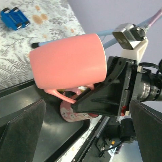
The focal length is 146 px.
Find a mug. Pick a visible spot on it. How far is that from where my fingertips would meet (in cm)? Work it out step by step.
Where the fingertips would meet: pixel (88, 100), depth ~ 14.9 cm
Mug: pixel (68, 62), depth ~ 19.6 cm
Forward = object depth - fingertip depth = 19.6 - 14.9 = 4.7 cm
Right of the fingertips ~ -2.8 cm
Down from the fingertips ~ -4.6 cm
Straight-line distance = sqrt(forward**2 + right**2 + down**2) = sqrt(4.7**2 + (-2.8)**2 + (-4.6)**2) = 7.1 cm
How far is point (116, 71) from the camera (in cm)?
23.9
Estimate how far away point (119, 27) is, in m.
0.249
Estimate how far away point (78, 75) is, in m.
0.205
